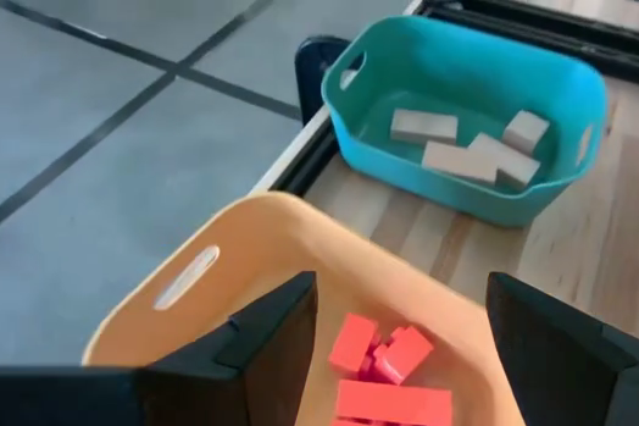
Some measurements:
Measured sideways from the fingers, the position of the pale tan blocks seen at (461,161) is 6.1 cm to the right.
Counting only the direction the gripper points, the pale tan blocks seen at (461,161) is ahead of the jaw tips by 22.5 cm.
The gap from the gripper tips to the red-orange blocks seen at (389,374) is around 13.9 cm.
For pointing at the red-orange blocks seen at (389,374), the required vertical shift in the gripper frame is down.
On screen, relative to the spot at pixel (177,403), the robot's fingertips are higher.
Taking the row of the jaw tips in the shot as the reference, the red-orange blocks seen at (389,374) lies below it.
